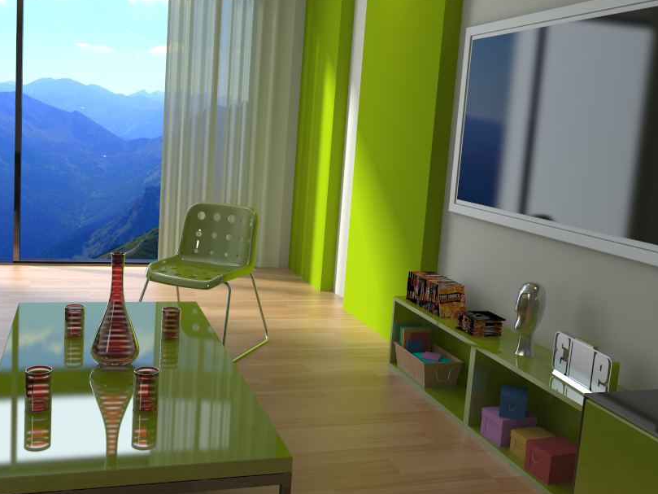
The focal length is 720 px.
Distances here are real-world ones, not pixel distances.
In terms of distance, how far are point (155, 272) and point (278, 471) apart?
204 cm

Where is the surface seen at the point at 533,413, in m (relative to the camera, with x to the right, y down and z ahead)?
(0.86, 0.70, 3.08)

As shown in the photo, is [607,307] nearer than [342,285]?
Yes

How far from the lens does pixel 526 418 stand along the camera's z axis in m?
2.94

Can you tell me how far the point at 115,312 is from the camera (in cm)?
247

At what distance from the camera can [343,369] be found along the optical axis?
3.74m

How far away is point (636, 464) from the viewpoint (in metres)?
1.74

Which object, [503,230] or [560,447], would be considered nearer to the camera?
[560,447]

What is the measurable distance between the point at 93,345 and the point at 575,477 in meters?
1.59

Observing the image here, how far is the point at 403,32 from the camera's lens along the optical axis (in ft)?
13.7

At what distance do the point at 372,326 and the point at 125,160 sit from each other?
8162 mm

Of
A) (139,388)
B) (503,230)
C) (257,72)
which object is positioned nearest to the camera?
(139,388)

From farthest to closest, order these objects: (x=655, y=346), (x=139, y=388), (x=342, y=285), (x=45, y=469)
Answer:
1. (x=342, y=285)
2. (x=655, y=346)
3. (x=139, y=388)
4. (x=45, y=469)

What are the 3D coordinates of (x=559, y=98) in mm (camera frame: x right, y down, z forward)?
(933, -601, 2948)

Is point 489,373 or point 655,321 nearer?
point 655,321

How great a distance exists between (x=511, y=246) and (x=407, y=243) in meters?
0.87

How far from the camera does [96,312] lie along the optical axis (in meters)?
3.16

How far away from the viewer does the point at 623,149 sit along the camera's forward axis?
2607mm

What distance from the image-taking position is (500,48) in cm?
335

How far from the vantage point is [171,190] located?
18.8ft

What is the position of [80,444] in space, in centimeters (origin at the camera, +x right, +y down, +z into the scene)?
(-66, 52, 190)

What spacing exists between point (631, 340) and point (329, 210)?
3060 millimetres

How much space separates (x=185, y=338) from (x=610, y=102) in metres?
1.86
